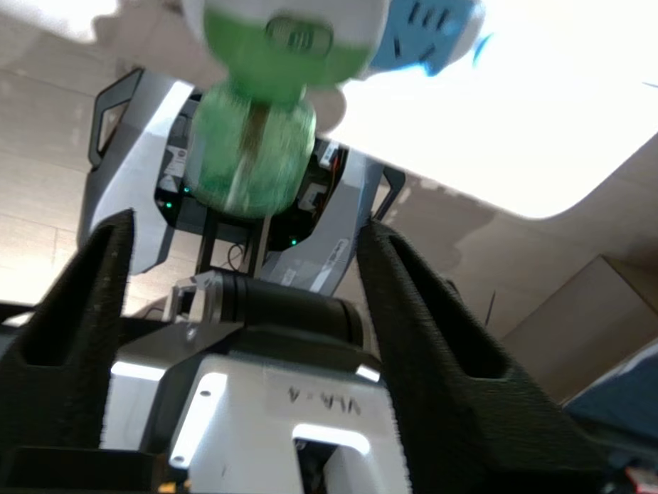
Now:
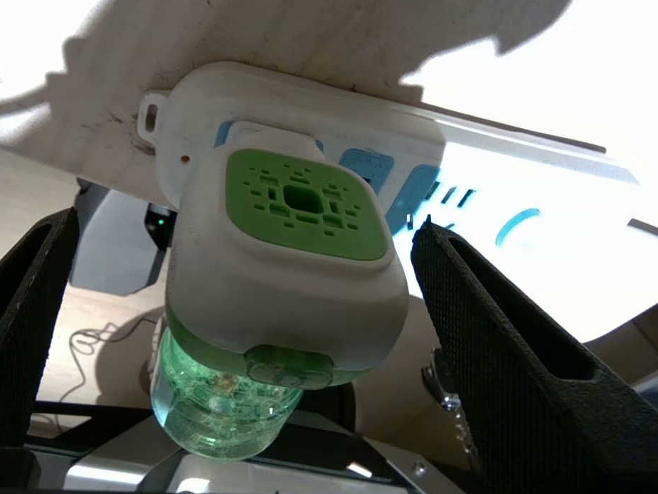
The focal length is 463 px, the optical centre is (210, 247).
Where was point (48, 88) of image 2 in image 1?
out of view
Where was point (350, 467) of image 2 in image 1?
[359, 371]
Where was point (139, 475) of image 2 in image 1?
[161, 370]
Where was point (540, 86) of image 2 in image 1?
out of view
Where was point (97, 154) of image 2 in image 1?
[124, 15]
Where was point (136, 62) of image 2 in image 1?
out of view
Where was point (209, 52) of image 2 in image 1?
out of view
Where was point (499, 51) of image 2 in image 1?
out of view
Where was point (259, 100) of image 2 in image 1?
out of view
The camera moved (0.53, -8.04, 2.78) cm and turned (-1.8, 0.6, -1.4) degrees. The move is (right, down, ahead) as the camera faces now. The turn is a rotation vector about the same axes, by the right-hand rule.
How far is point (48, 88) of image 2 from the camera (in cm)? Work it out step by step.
Match in image 1: out of view, so can't triangulate
Depth ≈ 16.6 cm
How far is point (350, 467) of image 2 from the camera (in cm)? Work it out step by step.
Match in image 1: (359, 371)
Lens distortion: small
Without the rotation = (359, 371) rotated by (1.8, -0.6, 1.4) degrees = (350, 359)
Disparity in y = 359 - 467 = -108 px
Pixels from centre = 359 - 247 = 112 px
Depth = (focal length × move down - pixels from centre × move ahead) / disparity = (463 × (-8.04) - 112 × 2.78) / (-108) = (-3722.52 - 311.36) / (-108) = -4033.88 / (-108) = 37.4 cm
